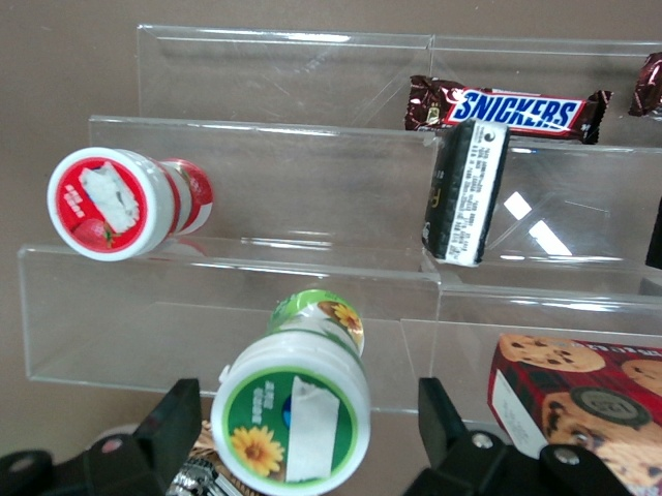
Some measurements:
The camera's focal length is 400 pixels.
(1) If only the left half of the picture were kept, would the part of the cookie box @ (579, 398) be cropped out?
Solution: Yes.
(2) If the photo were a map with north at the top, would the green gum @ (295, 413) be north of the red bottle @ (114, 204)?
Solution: No.
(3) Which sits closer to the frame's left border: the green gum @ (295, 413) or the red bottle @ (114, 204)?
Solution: The red bottle.
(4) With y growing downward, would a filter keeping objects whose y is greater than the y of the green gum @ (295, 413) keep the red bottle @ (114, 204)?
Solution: No.
